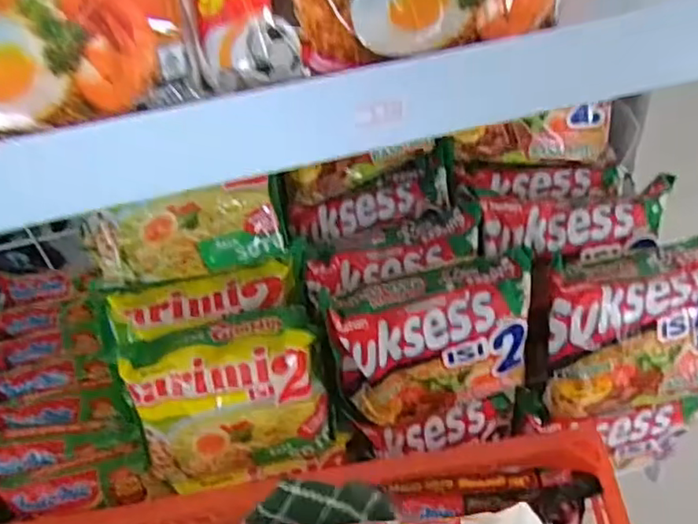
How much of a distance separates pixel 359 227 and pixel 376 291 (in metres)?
0.100

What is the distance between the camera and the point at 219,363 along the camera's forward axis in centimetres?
40.5

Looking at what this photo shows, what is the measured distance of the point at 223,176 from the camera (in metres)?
0.216

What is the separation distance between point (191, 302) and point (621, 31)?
0.325 metres

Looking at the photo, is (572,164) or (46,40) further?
(572,164)

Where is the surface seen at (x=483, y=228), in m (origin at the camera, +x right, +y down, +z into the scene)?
(0.102, -0.025, 0.480)

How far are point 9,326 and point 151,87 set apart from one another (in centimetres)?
45.8

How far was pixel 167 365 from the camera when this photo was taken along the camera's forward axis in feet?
1.338

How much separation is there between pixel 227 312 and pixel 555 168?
0.941 feet

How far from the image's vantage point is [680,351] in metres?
0.437

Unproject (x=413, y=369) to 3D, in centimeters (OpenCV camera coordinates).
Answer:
(4.4, 7.4, 42.6)

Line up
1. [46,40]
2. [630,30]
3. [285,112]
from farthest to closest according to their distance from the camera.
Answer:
[630,30]
[285,112]
[46,40]

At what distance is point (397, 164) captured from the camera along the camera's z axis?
0.506 metres

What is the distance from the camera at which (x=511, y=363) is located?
43.9cm

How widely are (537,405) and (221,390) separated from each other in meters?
0.228

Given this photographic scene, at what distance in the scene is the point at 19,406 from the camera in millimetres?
505

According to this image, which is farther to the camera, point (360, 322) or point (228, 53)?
point (360, 322)

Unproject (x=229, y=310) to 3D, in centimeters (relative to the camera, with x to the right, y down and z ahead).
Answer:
(-8.7, 3.6, 45.0)

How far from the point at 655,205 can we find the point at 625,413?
15.4 cm

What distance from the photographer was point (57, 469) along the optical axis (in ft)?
1.526

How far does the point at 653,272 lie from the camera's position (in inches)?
17.37

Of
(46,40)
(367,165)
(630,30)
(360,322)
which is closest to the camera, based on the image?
(46,40)

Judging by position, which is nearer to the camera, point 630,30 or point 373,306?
point 630,30
